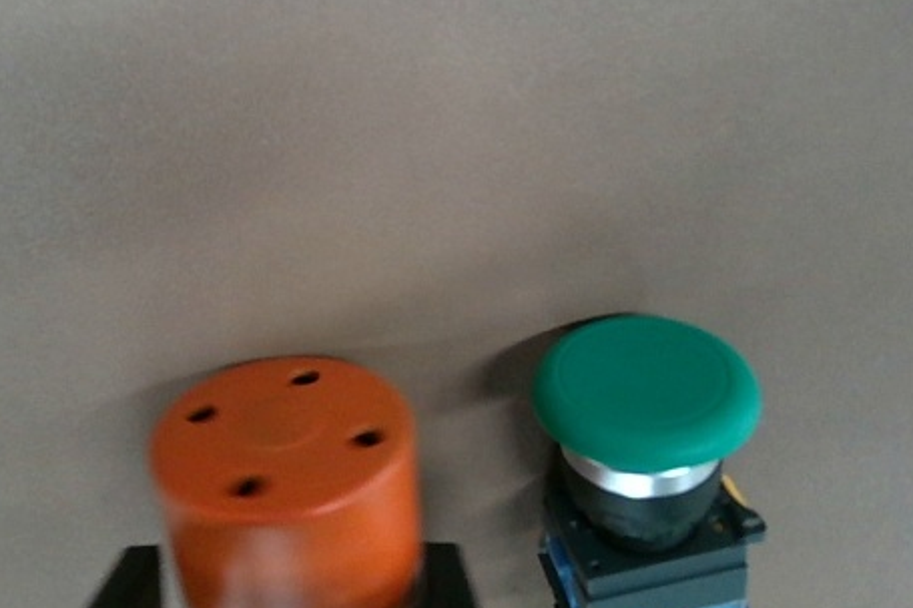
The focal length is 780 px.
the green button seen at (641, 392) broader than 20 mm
yes

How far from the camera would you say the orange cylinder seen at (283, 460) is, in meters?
0.125

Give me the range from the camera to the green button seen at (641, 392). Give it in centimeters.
13.6

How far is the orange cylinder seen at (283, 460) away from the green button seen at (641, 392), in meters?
0.063

